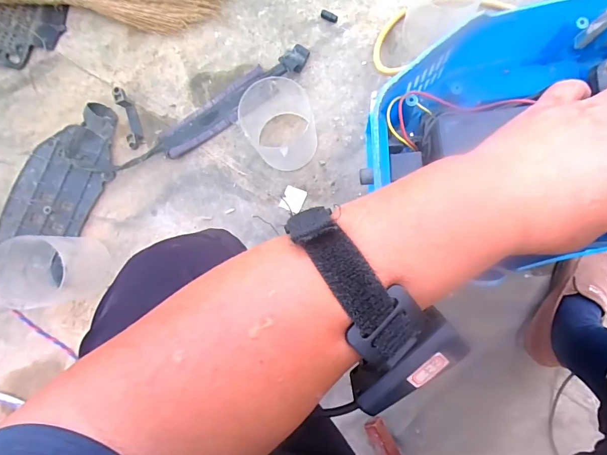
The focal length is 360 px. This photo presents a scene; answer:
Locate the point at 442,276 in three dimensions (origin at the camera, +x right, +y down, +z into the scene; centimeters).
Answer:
(6.6, 2.3, 16.8)

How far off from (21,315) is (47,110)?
407mm

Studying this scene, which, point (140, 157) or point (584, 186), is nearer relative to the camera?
point (584, 186)

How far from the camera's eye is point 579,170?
0.17m

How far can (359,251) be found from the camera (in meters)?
0.17

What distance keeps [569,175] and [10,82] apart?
0.94 meters

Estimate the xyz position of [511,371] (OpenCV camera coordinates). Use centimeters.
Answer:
(36.4, 25.2, 61.0)

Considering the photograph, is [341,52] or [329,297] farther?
[341,52]

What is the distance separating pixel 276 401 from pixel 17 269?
0.76 metres

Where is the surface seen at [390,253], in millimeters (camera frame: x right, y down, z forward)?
(41, 12, 165)

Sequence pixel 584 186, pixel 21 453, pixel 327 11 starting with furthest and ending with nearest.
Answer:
pixel 327 11, pixel 584 186, pixel 21 453

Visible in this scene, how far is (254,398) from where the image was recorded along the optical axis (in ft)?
0.49

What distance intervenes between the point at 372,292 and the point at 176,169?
648mm

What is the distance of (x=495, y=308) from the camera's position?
2.041 ft

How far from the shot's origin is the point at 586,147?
18.0 centimetres

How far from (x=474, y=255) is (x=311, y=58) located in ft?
2.12

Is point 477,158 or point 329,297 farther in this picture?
point 477,158

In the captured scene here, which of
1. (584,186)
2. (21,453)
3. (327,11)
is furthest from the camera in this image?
(327,11)

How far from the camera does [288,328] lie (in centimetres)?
15.6

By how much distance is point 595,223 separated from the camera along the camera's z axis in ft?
0.58

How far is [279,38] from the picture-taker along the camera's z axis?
0.73 m

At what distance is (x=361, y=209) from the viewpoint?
0.18 metres
